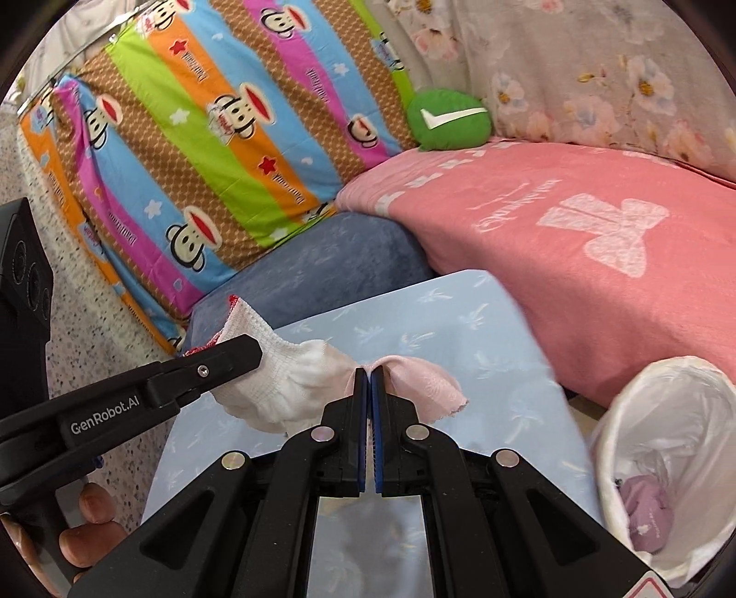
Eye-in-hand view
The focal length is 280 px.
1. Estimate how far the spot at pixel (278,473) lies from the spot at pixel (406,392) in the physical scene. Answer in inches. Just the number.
3.0
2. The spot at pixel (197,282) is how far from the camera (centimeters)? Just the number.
88.3
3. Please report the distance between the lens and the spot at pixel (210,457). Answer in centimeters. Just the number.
36.6
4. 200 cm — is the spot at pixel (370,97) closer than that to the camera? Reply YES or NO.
YES
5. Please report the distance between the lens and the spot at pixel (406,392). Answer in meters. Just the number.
0.127
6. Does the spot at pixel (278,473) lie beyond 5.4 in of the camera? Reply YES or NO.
NO
